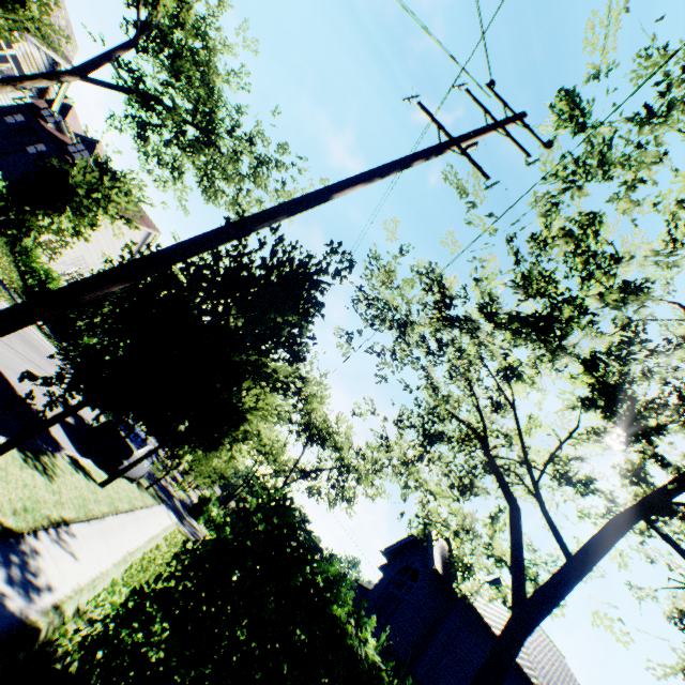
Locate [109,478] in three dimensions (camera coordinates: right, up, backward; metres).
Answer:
(-7.29, -4.27, -10.72)

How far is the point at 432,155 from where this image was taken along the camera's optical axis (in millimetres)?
6207

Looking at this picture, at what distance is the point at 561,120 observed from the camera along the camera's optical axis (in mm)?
7168

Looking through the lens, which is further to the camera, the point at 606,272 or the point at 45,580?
the point at 606,272

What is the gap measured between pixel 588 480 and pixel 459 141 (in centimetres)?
886

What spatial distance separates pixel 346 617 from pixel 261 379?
3.63 meters

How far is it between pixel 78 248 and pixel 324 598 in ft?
133

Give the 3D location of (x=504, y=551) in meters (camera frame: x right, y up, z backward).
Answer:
(4.33, -5.59, -9.15)

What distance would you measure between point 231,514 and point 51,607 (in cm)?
266

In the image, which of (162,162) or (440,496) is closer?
(440,496)

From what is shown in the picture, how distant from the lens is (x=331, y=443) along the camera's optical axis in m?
40.1

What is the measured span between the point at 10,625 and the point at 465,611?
16087 mm

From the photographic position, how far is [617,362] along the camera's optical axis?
8055 millimetres

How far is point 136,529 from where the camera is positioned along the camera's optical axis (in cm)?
1118

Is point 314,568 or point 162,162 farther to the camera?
point 162,162

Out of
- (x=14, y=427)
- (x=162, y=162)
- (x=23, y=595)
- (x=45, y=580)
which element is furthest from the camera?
(x=162, y=162)

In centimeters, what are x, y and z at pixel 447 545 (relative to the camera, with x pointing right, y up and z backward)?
(543, -1046, -1766)

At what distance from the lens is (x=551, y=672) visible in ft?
54.4

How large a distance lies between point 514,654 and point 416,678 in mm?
9238

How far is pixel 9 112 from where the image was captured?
32.6 meters

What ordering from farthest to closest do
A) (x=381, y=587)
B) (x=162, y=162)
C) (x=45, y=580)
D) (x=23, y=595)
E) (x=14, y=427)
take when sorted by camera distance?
(x=162, y=162)
(x=381, y=587)
(x=14, y=427)
(x=45, y=580)
(x=23, y=595)

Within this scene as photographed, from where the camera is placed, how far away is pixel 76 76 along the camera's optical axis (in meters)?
16.2

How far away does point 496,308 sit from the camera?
337 inches
